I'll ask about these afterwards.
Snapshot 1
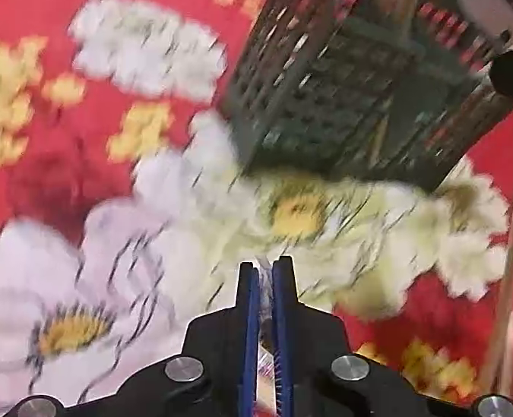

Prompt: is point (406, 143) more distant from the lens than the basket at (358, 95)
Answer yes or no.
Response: yes

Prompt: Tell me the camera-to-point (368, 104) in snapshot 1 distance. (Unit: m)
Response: about 0.260 metres

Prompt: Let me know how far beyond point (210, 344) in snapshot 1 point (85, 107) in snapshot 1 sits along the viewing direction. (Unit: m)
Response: about 0.154 metres

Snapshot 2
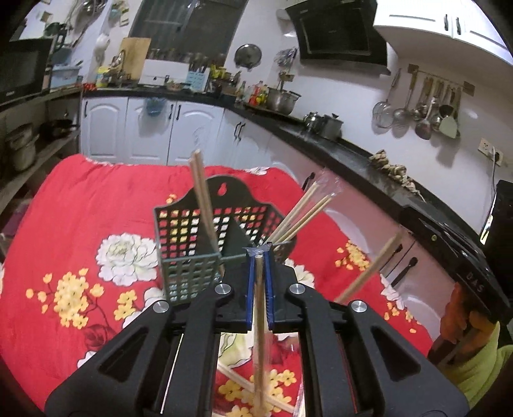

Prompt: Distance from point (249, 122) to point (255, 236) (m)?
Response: about 0.982 metres

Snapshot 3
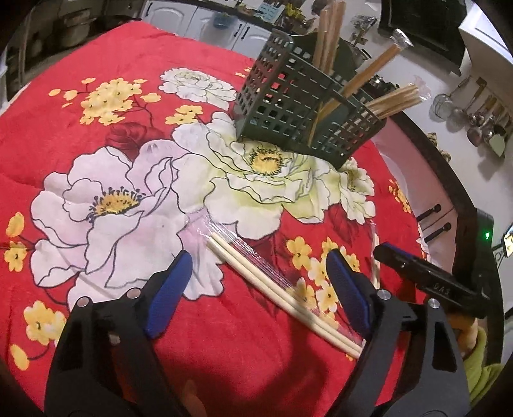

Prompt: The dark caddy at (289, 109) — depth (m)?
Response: about 0.188 metres

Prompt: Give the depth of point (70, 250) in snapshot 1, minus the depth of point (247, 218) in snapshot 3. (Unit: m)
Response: 0.041 metres

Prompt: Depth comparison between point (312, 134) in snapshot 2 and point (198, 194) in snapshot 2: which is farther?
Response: point (312, 134) in snapshot 2

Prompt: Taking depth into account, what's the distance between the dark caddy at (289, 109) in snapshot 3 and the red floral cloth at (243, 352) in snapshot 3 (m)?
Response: about 0.212 metres

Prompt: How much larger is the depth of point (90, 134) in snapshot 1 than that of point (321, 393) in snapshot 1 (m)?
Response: about 0.158 metres

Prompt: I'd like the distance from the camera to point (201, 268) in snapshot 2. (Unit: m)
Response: about 0.203 metres

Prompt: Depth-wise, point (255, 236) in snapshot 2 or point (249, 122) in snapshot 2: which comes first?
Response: point (255, 236) in snapshot 2

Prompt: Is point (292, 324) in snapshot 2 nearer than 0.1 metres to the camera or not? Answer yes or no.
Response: yes

